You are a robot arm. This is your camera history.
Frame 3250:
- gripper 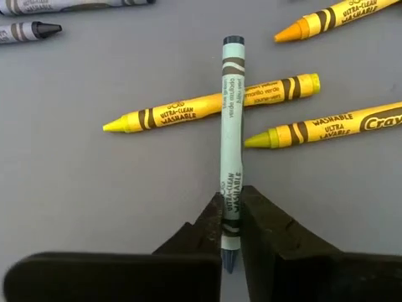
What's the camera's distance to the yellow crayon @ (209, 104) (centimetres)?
10.8 cm
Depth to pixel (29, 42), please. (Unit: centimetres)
13.3 cm
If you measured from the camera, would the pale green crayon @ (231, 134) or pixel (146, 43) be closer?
the pale green crayon @ (231, 134)
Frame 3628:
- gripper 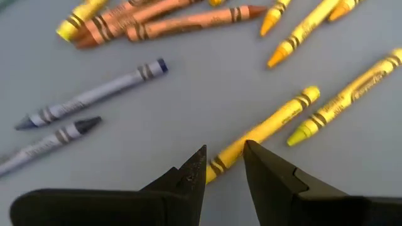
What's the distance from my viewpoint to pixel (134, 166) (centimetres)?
11.2 cm
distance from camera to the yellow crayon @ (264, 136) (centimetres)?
11.2 cm
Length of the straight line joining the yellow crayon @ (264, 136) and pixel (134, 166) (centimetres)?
7.4 cm
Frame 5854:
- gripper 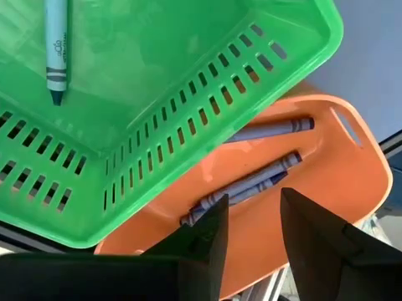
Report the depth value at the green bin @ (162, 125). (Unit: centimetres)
14.0 cm
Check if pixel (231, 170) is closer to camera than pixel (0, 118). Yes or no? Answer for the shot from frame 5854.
no
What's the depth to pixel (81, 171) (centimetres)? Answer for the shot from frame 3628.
11.1 cm
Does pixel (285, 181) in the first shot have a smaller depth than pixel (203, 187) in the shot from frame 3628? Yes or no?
no
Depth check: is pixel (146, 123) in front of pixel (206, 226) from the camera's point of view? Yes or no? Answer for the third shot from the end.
no
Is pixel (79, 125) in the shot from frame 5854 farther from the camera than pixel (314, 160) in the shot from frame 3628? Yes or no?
yes
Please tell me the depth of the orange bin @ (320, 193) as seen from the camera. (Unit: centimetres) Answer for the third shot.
17.2 cm
